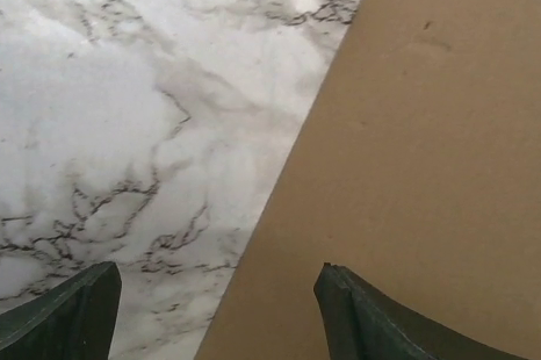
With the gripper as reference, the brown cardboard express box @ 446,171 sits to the right.
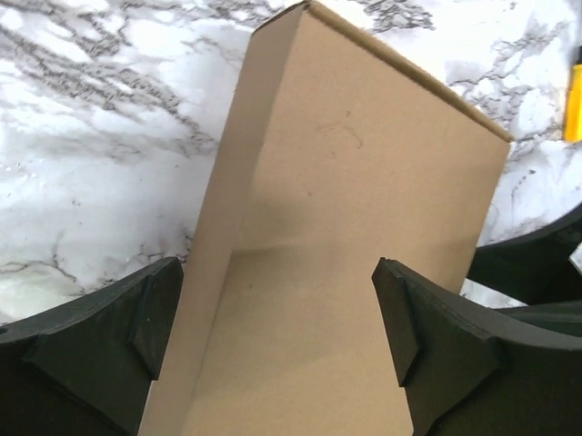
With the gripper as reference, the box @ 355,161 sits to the right.
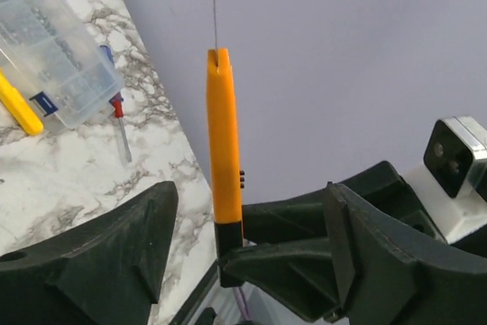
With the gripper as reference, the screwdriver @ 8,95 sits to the left.
